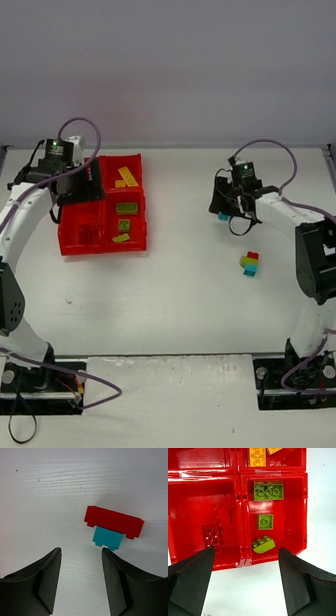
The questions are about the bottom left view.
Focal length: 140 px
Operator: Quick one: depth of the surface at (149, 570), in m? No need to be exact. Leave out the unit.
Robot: 0.18
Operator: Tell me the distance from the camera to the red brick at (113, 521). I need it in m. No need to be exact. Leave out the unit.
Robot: 0.16
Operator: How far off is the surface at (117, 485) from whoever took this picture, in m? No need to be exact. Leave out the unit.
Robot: 0.17
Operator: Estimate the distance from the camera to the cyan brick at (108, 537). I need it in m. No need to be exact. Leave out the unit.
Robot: 0.16
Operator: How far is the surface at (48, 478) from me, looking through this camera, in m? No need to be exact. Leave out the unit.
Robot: 0.19
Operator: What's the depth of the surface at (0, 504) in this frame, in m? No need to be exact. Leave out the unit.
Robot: 0.23
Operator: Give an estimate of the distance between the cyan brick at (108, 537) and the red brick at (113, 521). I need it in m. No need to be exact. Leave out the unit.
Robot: 0.02
